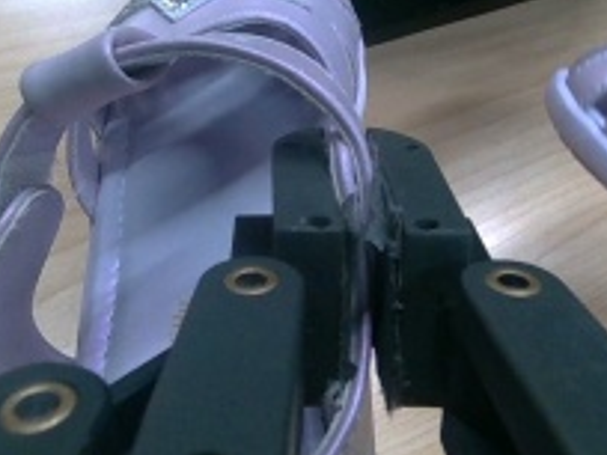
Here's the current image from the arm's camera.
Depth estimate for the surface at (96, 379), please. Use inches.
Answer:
2.5 in
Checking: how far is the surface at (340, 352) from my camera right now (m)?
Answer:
0.088 m
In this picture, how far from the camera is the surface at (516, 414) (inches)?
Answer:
2.5 in
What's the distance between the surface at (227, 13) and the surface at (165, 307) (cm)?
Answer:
5.5 cm
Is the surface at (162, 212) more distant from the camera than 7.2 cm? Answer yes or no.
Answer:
yes
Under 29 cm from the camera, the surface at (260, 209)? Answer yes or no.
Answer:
yes
